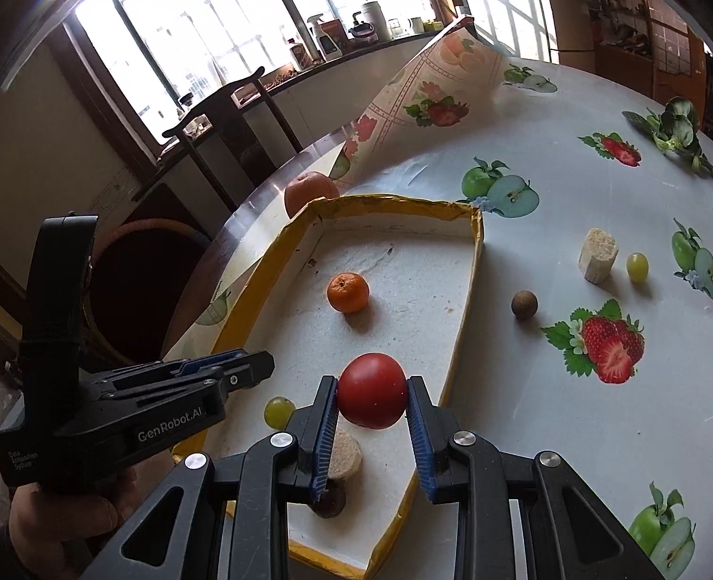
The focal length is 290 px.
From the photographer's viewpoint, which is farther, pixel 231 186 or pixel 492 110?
pixel 231 186

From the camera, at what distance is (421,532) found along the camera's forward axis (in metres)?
0.13

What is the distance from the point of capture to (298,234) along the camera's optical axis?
0.30 meters

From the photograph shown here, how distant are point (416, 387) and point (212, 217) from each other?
4.119 ft

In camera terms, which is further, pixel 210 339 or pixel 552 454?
pixel 210 339

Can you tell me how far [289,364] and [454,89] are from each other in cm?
44.7

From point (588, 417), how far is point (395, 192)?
0.30 metres

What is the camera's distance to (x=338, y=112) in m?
1.15

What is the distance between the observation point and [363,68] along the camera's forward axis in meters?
1.05

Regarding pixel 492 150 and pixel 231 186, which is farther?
pixel 231 186

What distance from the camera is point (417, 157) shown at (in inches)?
13.74

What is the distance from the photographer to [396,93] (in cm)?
35.1

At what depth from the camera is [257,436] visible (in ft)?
0.69

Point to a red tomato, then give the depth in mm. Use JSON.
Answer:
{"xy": [372, 396], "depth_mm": 103}

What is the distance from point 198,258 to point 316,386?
3.871 feet

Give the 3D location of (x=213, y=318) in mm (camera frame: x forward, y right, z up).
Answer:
(285, -155, -28)

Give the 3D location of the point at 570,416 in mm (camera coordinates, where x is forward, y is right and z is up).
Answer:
(140, 142, -82)

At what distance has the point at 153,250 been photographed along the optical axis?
3.368 feet
